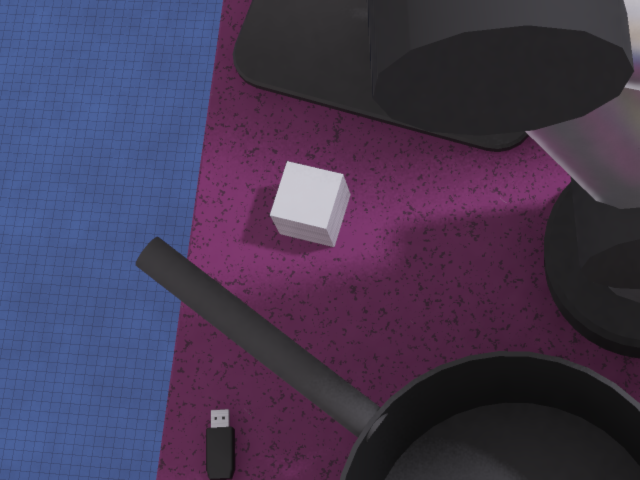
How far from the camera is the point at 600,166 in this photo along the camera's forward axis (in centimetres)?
73.6

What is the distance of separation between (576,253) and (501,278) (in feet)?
0.198

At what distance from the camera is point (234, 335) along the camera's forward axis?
2.948 feet

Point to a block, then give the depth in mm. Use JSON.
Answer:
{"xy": [310, 204], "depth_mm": 1013}

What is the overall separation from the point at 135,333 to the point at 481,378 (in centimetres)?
88.6

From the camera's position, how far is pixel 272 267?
1.045m

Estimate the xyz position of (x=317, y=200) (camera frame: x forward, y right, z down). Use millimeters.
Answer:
(1013, -2, -26)

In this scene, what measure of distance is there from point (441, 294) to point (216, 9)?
3.058 ft

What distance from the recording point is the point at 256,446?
1007mm

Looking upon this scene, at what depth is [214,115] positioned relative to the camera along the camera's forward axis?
1087mm

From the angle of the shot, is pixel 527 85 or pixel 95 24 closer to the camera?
pixel 527 85

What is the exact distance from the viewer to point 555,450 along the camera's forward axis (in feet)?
3.196

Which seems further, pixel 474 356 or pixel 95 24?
pixel 95 24

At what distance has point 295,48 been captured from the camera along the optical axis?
108.3 centimetres

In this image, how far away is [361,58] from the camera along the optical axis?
1073 mm

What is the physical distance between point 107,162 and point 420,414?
95.9 cm

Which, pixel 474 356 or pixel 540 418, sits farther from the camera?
pixel 540 418

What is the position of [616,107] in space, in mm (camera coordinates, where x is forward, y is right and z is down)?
(681, 131, -59)
